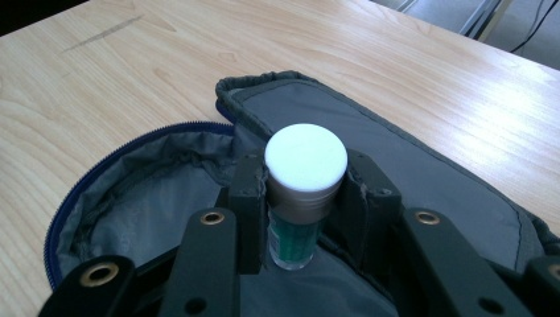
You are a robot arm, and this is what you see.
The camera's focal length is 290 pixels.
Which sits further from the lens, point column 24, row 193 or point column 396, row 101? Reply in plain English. Of point column 396, row 101 and point column 24, row 193, the more distant from the viewpoint is point column 396, row 101.
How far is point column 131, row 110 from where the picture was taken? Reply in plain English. Measured from the camera, point column 131, row 110 is 9.2 inches away.
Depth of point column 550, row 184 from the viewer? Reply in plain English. The distance between the camera and point column 550, row 184 comes out to 7.9 inches.
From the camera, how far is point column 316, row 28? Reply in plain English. Point column 316, row 28 has a depth from the camera of 12.1 inches.
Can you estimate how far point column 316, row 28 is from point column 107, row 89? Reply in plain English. The 3D distance between point column 107, row 89 and point column 316, row 28 comes to 8.4 inches.
